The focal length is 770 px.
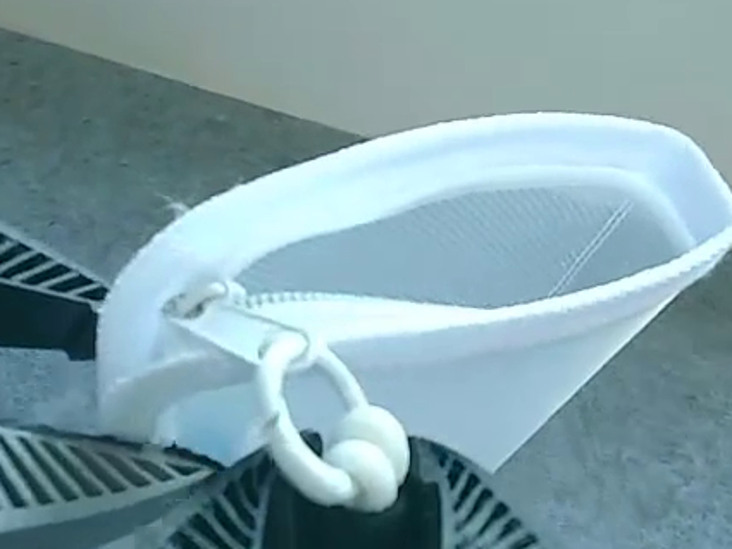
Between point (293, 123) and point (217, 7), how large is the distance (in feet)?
0.307

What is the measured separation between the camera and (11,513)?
11.6cm

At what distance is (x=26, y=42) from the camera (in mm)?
622

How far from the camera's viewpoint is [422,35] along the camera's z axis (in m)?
0.514

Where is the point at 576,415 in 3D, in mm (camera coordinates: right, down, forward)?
(103, 69, 373)

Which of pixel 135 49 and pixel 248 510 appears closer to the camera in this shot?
pixel 248 510

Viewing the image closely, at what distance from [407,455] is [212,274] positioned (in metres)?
0.053

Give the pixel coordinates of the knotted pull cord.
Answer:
[347,456]

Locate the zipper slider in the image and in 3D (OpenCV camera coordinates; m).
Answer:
[202, 302], at (-0.030, 0.005, 0.144)

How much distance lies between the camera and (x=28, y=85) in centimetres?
56.9

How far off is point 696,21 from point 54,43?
468mm

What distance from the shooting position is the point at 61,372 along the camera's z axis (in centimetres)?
36.2

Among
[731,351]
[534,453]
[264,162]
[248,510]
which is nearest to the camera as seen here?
[248,510]

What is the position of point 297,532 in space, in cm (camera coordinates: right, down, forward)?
(-1.0, 3.8, 11.4)

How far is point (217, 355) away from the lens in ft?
0.457

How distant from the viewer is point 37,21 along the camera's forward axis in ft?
2.060

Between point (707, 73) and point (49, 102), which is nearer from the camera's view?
point (707, 73)

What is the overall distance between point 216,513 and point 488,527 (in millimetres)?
37

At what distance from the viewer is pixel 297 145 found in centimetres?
54.5
